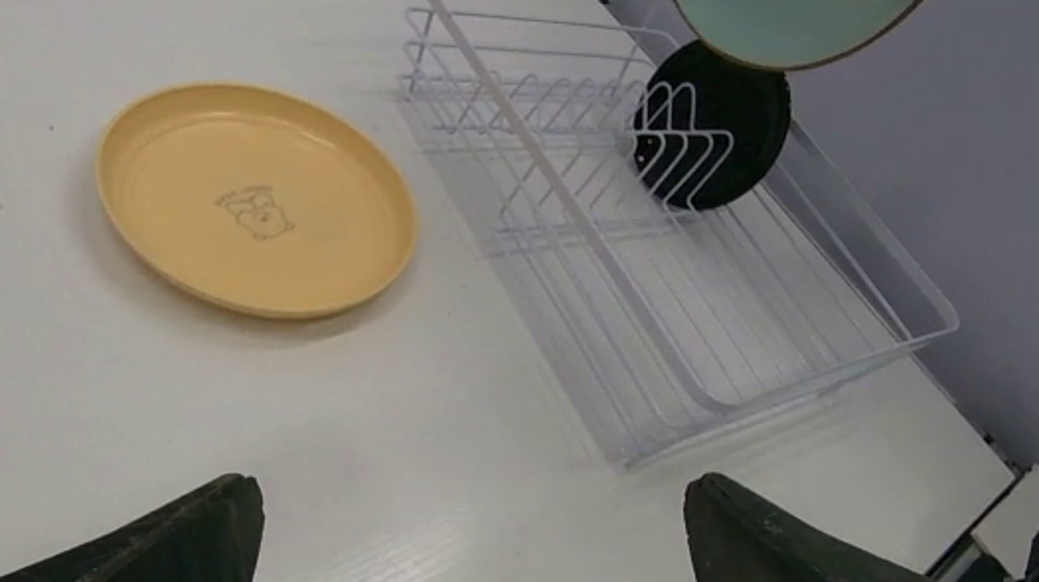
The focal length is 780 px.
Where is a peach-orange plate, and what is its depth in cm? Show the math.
Pixel: (253, 198)
Edge pixels: (109, 127), (399, 271)
Span in the image = √((399 − 109)² + (271 − 127)²) = 324 px
True span ≈ 19.5 cm
Depth = focal length × true span / span in the image = 780 × 19.5 / 324 = 46.9 cm
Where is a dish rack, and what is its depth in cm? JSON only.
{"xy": [684, 324], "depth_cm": 63.4}
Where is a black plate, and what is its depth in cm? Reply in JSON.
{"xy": [741, 99], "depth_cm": 64.0}
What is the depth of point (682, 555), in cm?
50.2
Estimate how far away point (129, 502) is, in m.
0.375
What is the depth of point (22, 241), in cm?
42.5
